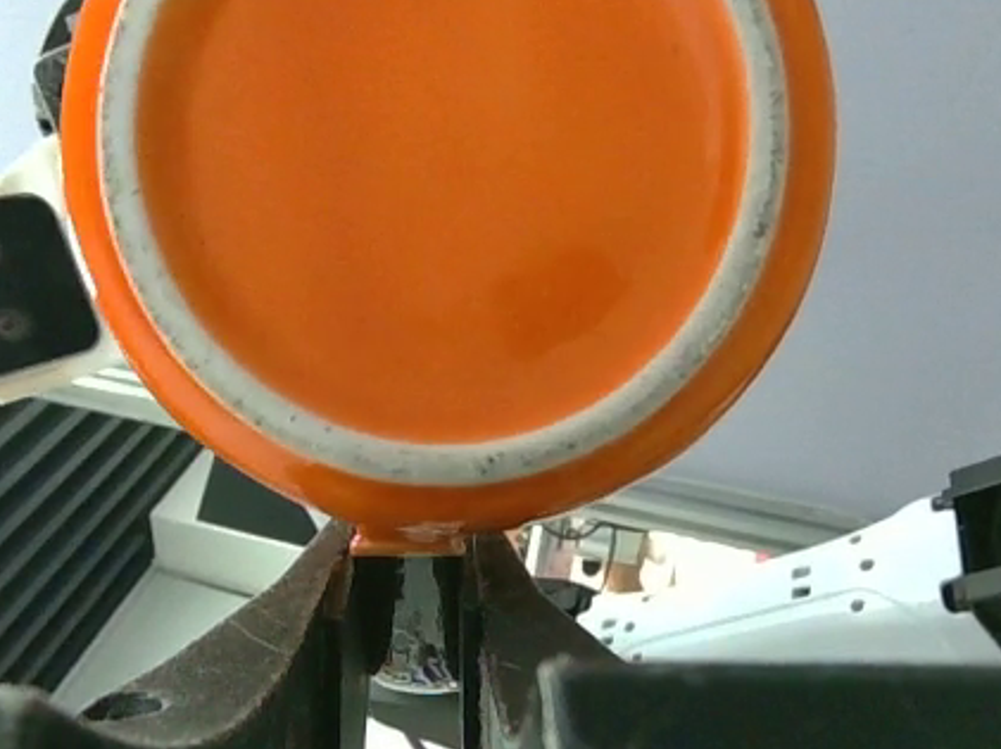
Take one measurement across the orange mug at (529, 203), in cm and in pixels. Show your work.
True size ≈ 8.4 cm
Edges: (67, 203), (826, 203)
Size in pixels = 826 - 67 = 759 px
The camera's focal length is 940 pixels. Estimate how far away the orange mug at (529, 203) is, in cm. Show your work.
Distance = focal length · true size / size in pixels = 940 · 8.4 / 759 = 10.4 cm
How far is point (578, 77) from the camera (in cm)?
10.4
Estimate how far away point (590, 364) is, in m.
0.104
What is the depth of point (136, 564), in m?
3.206
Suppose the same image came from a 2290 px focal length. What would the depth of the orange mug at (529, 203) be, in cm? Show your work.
Distance = focal length · true size / size in pixels = 2290 · 8.4 / 759 = 25.3 cm
